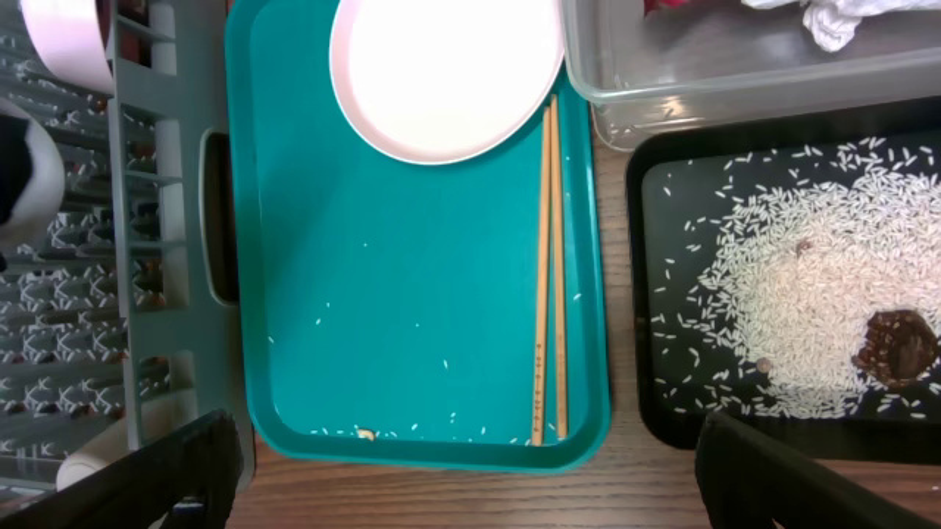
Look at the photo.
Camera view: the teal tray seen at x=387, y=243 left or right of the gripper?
left
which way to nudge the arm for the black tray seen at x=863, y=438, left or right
right
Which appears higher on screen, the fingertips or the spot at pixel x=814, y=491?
the fingertips
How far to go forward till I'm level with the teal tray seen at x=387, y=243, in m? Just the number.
0.280
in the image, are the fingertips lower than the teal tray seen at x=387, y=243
yes
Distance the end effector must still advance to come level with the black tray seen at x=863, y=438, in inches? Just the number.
5.3
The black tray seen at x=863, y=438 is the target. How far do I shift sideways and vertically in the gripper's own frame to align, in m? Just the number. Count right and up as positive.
(0.228, -0.134)
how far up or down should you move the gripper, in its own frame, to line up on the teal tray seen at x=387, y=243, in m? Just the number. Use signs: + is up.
-0.072
